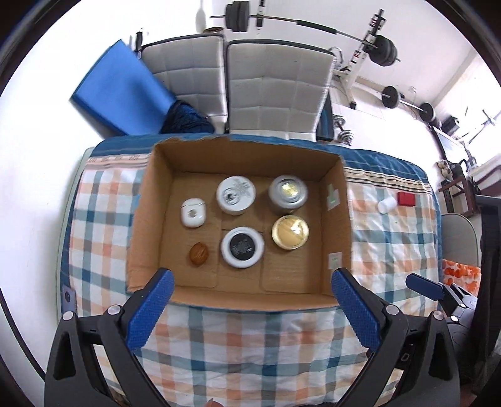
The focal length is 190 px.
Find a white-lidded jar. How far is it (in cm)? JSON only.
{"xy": [235, 195], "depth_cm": 34.5}
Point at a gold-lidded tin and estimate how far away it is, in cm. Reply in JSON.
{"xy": [290, 232], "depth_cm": 34.0}
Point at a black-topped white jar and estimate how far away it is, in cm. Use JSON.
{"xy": [242, 247], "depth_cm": 33.4}
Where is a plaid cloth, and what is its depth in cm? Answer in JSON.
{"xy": [250, 351], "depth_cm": 29.9}
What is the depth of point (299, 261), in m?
0.354
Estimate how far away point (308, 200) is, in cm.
39.0
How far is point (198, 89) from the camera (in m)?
0.698
